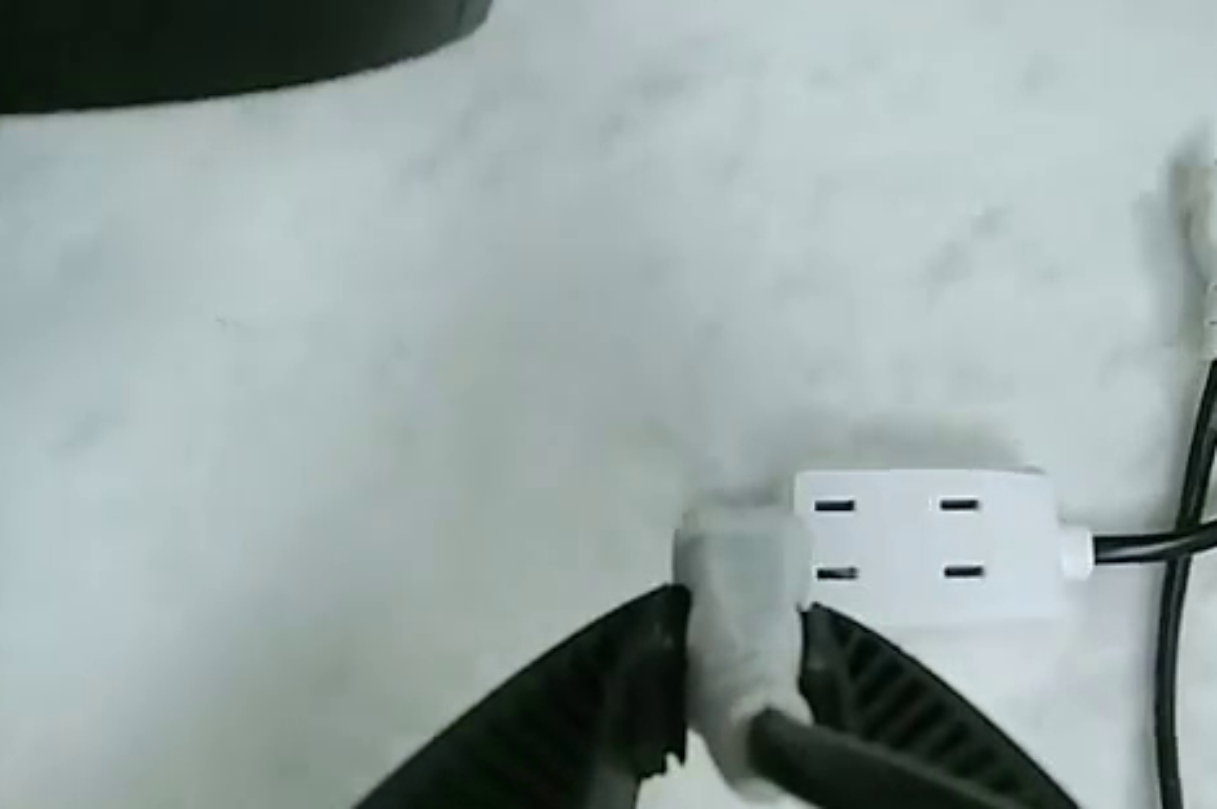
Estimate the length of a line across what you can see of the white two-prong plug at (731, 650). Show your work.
Actual size ≈ 1.2 cm
Edge pixels: (687, 651), (799, 649)
Apparent size = sqrt((799 - 687)^2 + (651 - 649)^2) = 112 px
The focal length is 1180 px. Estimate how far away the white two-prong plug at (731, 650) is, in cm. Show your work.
Depth = focal length * actual size / apparent size = 1180 * 1.2 / 112 = 12.6 cm
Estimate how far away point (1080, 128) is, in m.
0.258
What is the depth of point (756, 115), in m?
0.258
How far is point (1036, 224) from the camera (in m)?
0.250
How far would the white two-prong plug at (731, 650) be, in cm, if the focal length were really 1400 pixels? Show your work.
Depth = focal length * actual size / apparent size = 1400 * 1.2 / 112 = 15.0 cm
